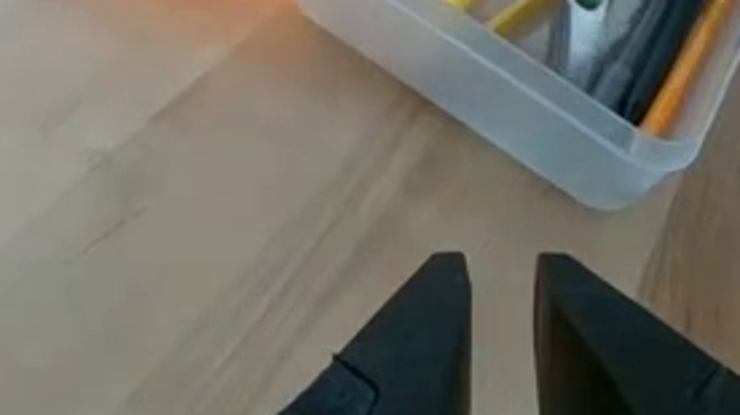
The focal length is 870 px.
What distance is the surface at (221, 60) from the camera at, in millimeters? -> Approximately 252 millimeters
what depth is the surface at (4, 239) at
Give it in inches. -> Approximately 8.0 inches
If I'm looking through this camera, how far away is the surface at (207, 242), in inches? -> Approximately 8.5 inches
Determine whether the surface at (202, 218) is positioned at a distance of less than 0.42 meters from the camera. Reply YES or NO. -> YES
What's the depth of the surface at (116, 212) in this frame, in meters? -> Approximately 0.214 meters
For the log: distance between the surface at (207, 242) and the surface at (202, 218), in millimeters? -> Approximately 7 millimeters
